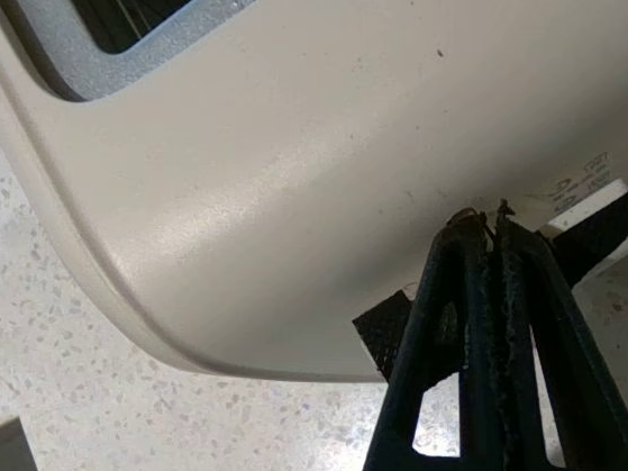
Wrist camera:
[INFO] the spot at (507, 157) observed depth (inches): 4.6
[INFO] Euclidean the spot at (44, 97)–the spot at (238, 69) (inches): 1.4
[INFO] the spot at (44, 97) vs the spot at (330, 406) farther: spot at (330, 406)
[INFO] the spot at (330, 406) distance from the spot at (297, 282) (inches): 5.7
[INFO] the spot at (297, 282)/the spot at (223, 455) farther from lens: spot at (223, 455)
[INFO] d(the spot at (571, 46), the spot at (507, 157)) (inches): 0.8
